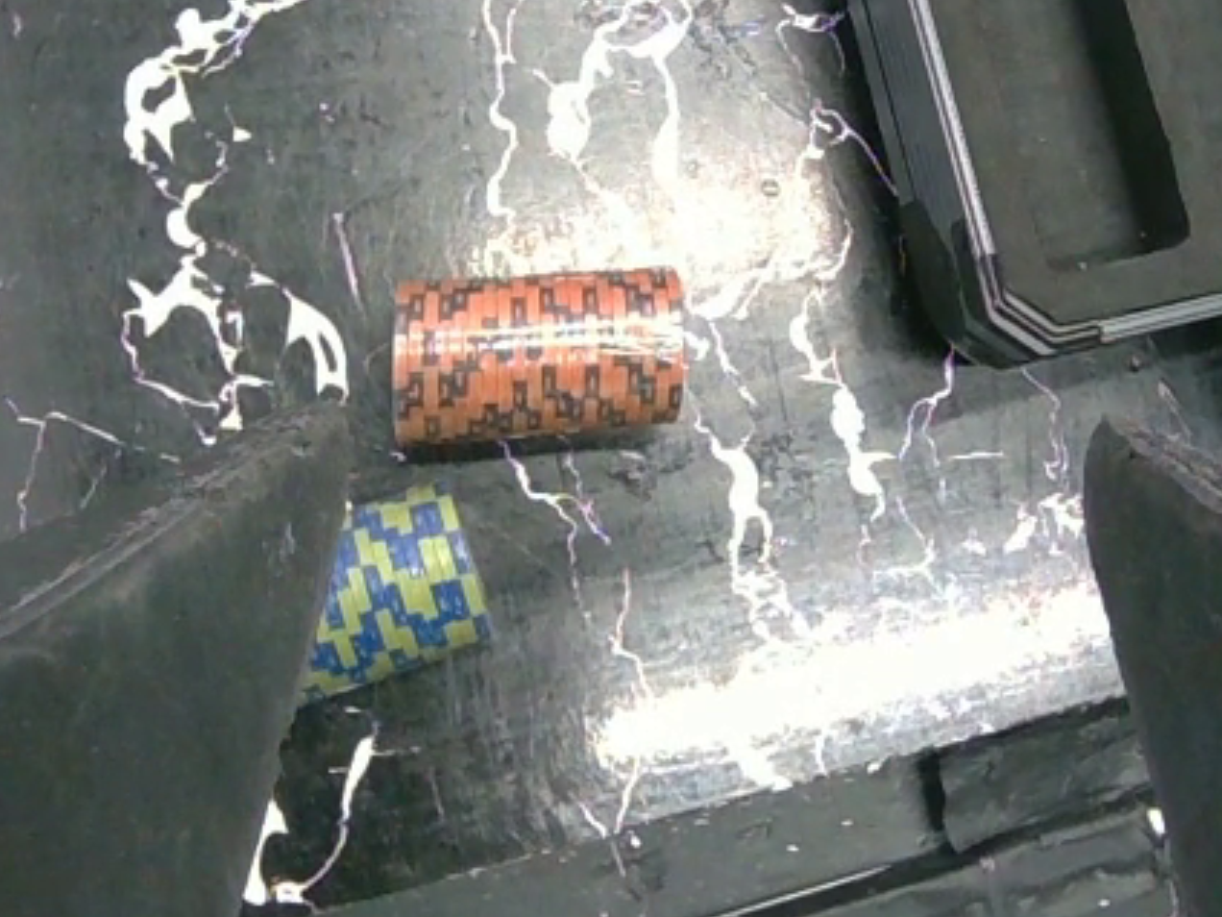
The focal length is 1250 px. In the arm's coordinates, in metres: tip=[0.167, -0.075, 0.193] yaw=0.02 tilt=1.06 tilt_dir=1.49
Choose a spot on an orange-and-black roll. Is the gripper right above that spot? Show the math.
Orange-and-black roll: pixel (534, 359)
Where the gripper would land: (585, 473)
Gap right in the picture ≈ -0.015 m
Gap up in the picture ≈ 0.025 m
Picture right, in the arm's axes = (cos(yaw), sin(yaw)) = (cos(0.02), sin(0.02)) = (1.000, 0.020)
Picture up, in the arm's axes = (-sin(yaw), cos(yaw)) = (-0.020, 1.000)
Move = gap right × picture right + gap up × picture up = -0.015 × (1.000, 0.020) + 0.025 × (-0.020, 1.000) = (-0.015, 0.025) m
New position = tip + move = (0.167, -0.075) + (-0.015, 0.025) = (0.152, -0.050) m
Distance to move = √((-0.015)² + 0.025²) = 0.029 m
Lined up (within 0.02 m)? 0.029 ≥ 0.02, so no
